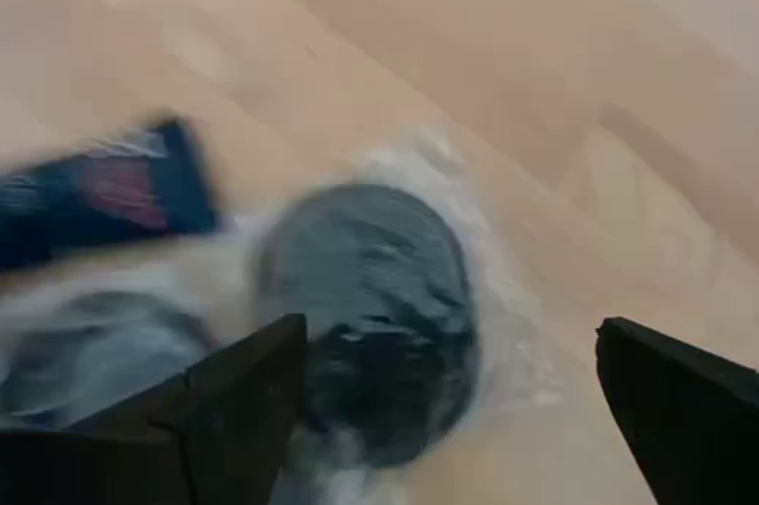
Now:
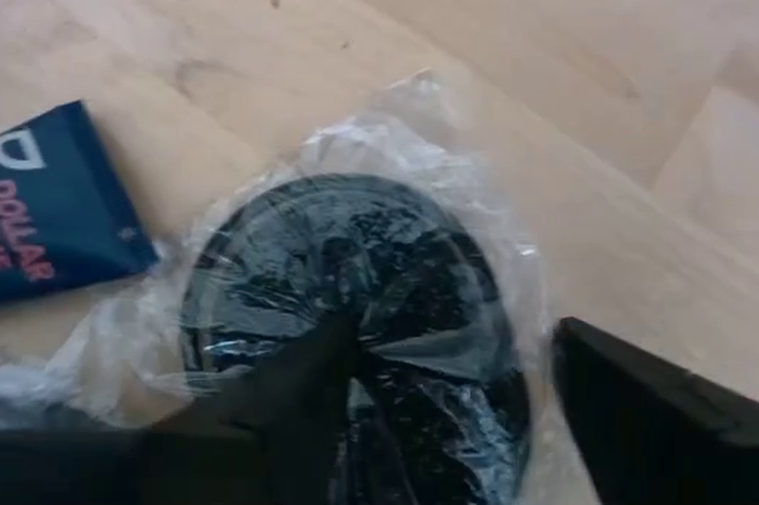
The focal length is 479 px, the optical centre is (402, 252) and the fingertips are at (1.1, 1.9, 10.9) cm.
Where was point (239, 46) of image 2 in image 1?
[286, 82]
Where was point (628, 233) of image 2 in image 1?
[539, 218]
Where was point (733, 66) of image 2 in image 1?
[607, 116]
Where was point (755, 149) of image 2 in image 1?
[620, 169]
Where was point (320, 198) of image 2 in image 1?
[361, 199]
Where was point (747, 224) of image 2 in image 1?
[615, 216]
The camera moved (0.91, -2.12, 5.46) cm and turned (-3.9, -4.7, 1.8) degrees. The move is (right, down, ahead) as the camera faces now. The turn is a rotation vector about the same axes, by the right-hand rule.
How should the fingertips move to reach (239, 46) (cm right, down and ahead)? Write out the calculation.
In image 1: (286, 82)
Lens distortion: small
With the camera's turn undone = (286, 82) rotated by (3.9, 4.7, -1.8) degrees = (319, 51)
Shift in x = 319 - 239 = 80 px
Pixels from centre = 319 - 402 = -83 px
Depth = (focal length * move right - pixels from centre * move ahead) / shift = (479 * 0.91 - (-83) * 5.46) / 80 = (435.89 - (-453.18)) / 80 = 889.07 / 80 = 11.1 cm
Right of the camera = (x - centre x) * depth / focal length = (239 - 402) * 11.1 / 479 = -3.8 cm
Down from the camera = (y - centre y) * depth / focal length = (46 - 252) * 11.1 / 479 = -4.8 cm
From the fingertips = (right, down, depth) - fingertips = (-3.8, -4.8, 11.1) - (1.1, 1.9, 10.9) = (-4.9, -6.7, 0.2) cm
If I closed now, would that point be between the fingertips? no
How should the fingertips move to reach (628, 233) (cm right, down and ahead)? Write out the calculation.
In image 1: (539, 218)
Lens distortion: small
With the camera's turn undone = (539, 218) rotated by (3.9, 4.7, -1.8) degrees = (582, 179)
Shift in y = 179 - 233 = -54 px
Pixels from centre = 179 - 252 = -73 px
Depth = (focal length * move down - pixels from centre * move ahead) / shift = (479 * (-2.12) - (-73) * 5.46) / (-54) = (-1015.48 - (-398.58)) / (-54) = -616.9 / (-54) = 11.4 cm
Right of the camera = (x - centre x) * depth / focal length = (628 - 402) * 11.4 / 479 = 5.4 cm
Down from the camera = (y - centre y) * depth / focal length = (233 - 252) * 11.4 / 479 = -0.5 cm
From the fingertips = (right, down, depth) - fingertips = (5.4, -0.5, 11.4) - (1.1, 1.9, 10.9) = (4.3, -2.4, 0.5) cm
If I closed now, would that point be between the fingertips? no
